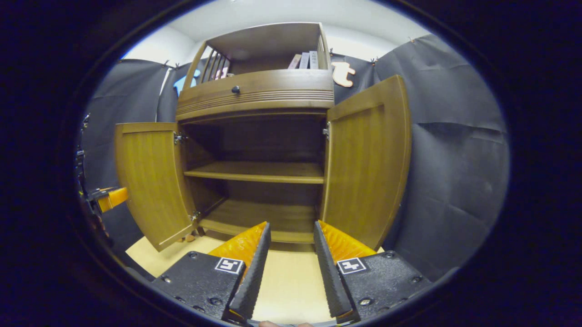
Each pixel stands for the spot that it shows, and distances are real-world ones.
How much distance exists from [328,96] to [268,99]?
146 millimetres

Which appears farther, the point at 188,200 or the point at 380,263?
the point at 188,200

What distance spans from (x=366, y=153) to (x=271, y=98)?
10.19 inches

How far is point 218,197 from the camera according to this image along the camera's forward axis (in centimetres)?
64.8

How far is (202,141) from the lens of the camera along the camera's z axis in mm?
493

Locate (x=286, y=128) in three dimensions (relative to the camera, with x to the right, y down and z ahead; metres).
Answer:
(-0.023, -0.189, 0.611)

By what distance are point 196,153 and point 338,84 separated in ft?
2.965

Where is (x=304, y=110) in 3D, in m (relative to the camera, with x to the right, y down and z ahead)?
(0.030, -0.153, 0.326)

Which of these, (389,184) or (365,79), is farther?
(365,79)

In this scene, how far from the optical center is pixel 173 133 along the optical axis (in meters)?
0.327

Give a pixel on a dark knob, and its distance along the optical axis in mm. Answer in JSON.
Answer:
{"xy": [235, 90], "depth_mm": 299}

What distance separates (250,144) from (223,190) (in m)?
0.311

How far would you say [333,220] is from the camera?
0.310 metres

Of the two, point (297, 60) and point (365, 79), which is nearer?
point (297, 60)

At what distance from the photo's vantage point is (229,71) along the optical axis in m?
0.554

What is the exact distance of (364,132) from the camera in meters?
0.185

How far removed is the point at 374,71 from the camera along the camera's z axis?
0.760 metres

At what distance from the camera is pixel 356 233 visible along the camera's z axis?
194 mm
